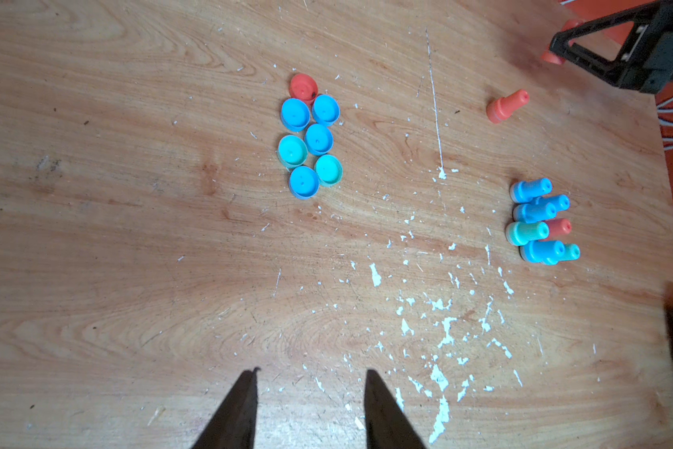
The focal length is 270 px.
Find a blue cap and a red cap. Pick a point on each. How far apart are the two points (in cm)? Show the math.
Blue cap: pixel (296, 117), depth ≈ 24.5 cm
Red cap: pixel (304, 90), depth ≈ 25.4 cm
Difference in the image plane ≈ 2.8 cm
Depth difference = 25.4 - 24.5 = 0.9 cm
Straight-line distance = sqrt(difference in the image plane^2 + depth difference^2) = sqrt(2.8^2 + 0.9^2) = 2.9 cm
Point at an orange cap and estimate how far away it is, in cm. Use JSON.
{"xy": [501, 108], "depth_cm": 33.0}
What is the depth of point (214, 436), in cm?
6.7
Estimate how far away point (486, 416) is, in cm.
26.7
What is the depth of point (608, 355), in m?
0.349
